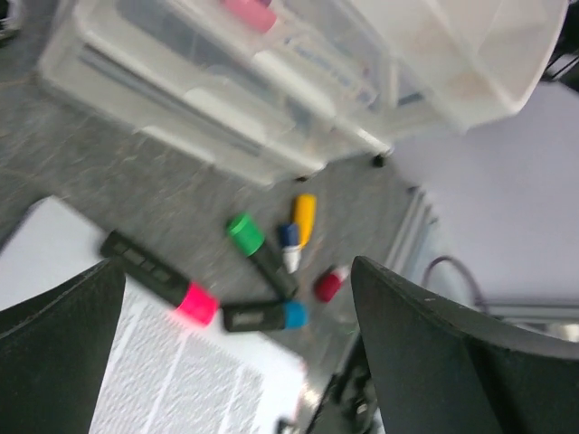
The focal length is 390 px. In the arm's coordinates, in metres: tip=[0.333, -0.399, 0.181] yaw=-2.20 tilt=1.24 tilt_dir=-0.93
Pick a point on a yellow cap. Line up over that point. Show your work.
Yellow cap: at (307, 199)
Spot straight below the gripper: (81, 289)
Offset right in the picture ≈ 0.232 m
Offset up in the picture ≈ 0.107 m
Picture right, in the arm's axes = (cos(yaw), sin(yaw)) = (cos(-2.20), sin(-2.20)) = (-0.589, -0.808)
Picture up, in the arm's axes = (-sin(yaw), cos(yaw)) = (0.808, -0.589)
Move = offset right × picture right + offset up × picture up = 0.232 × (-0.589, -0.808) + 0.107 × (0.808, -0.589) = (-0.050, -0.250) m
Target = tip + move = (0.333, -0.399) + (-0.050, -0.250) = (0.283, -0.649) m
Distance to move = √((-0.050)² + (-0.250)²) = 0.255 m
Lined up before moving (within 0.02 m)? 0.255 ≥ 0.02, so no
